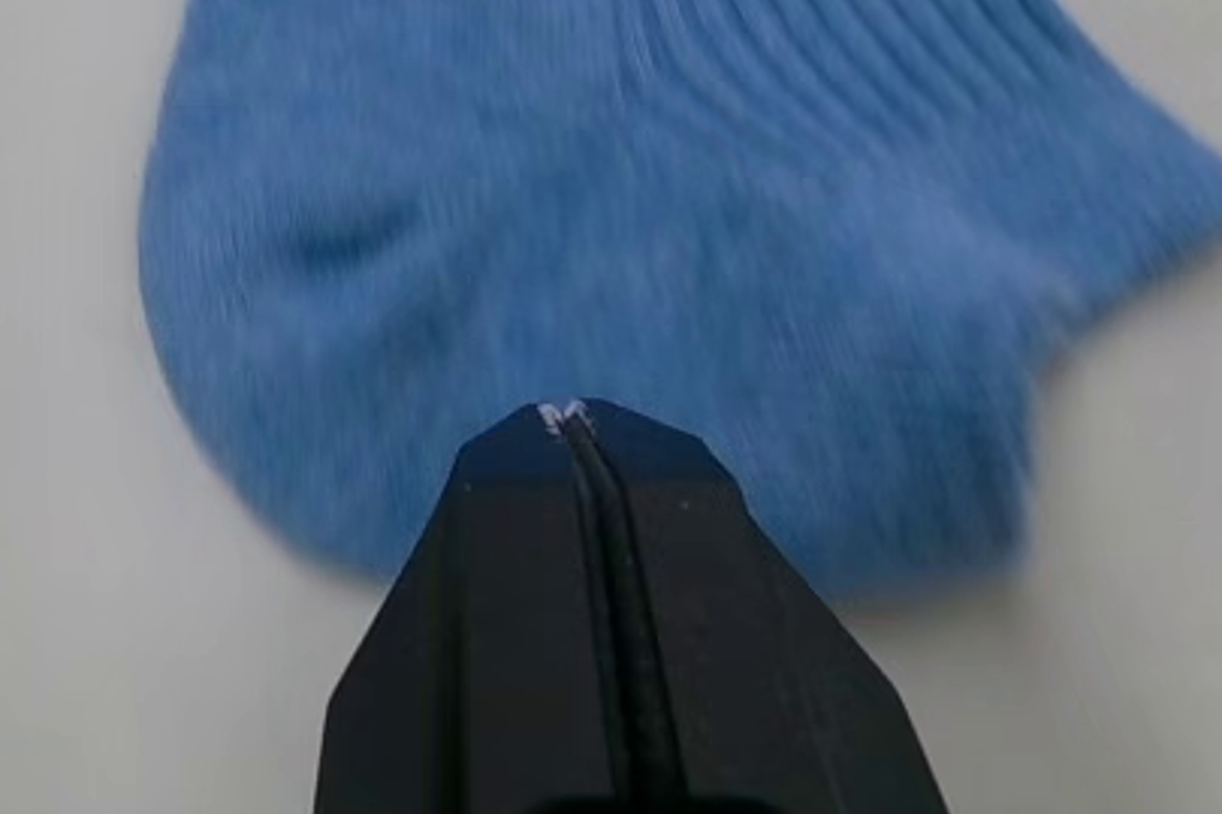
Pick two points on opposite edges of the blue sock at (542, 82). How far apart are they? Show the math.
Actual size ≈ 9.4 cm
Edge pixels: (175, 63), (1163, 115)
Apparent size = sqrt((1163 - 175)^2 + (115 - 63)^2) = 989 px
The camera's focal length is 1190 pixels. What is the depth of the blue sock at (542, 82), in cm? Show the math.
Distance = focal length * actual size / apparent size = 1190 * 9.4 / 989 = 11.3 cm
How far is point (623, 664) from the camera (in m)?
0.06
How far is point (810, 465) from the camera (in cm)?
9.4
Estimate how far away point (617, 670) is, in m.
0.06
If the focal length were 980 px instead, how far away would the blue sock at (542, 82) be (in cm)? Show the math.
Distance = focal length * actual size / apparent size = 980 * 9.4 / 989 = 9.3 cm
